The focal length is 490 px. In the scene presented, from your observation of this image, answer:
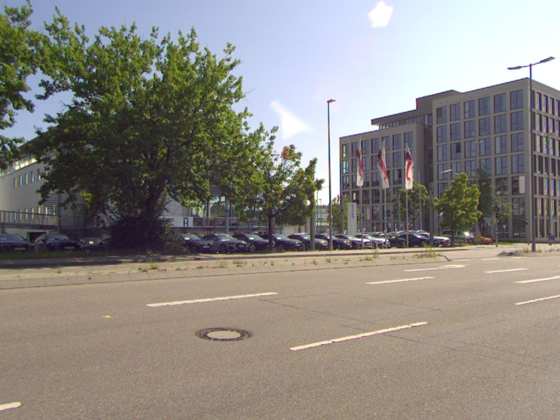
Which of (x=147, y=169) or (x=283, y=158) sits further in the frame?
(x=283, y=158)

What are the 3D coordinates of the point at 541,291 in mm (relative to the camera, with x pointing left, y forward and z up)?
(-5568, 11253, -1686)

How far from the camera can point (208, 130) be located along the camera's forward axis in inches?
1028

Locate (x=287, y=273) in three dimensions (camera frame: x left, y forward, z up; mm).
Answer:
(-167, 13183, -1621)

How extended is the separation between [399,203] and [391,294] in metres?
61.7

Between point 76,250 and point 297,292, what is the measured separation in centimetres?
1715

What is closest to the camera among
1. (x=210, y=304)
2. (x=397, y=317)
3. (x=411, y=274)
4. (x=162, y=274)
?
(x=397, y=317)

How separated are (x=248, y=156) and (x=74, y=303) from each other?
77.9 feet

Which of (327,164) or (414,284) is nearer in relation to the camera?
(414,284)

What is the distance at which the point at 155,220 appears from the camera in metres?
27.2

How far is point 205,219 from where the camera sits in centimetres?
5150

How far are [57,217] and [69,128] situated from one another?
22.5 metres

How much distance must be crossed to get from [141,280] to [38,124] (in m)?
15.9

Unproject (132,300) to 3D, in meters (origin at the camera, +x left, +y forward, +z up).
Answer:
(2.55, 8.34, -1.50)

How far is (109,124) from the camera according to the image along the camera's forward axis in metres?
22.4

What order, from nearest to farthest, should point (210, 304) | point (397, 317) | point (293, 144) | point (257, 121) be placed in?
point (397, 317), point (210, 304), point (257, 121), point (293, 144)

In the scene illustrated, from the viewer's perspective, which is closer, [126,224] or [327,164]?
[126,224]

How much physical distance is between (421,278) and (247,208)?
23.3m

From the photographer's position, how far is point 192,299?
8573 mm

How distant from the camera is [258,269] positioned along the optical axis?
1398cm

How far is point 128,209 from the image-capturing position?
27510 millimetres

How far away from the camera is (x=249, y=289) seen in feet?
33.9

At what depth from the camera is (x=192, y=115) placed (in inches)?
924
